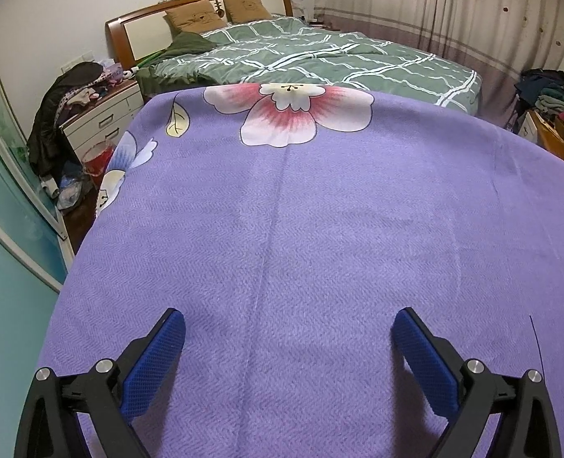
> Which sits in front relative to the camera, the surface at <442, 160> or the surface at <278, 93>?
surface at <442, 160>
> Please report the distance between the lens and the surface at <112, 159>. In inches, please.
8.7
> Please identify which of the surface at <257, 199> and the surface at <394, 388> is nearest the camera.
surface at <394, 388>
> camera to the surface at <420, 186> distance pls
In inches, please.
6.6
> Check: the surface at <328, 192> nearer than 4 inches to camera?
No
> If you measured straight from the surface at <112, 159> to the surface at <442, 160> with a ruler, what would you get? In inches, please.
12.8
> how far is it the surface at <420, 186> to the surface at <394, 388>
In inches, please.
5.5
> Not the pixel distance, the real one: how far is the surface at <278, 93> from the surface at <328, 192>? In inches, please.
5.1
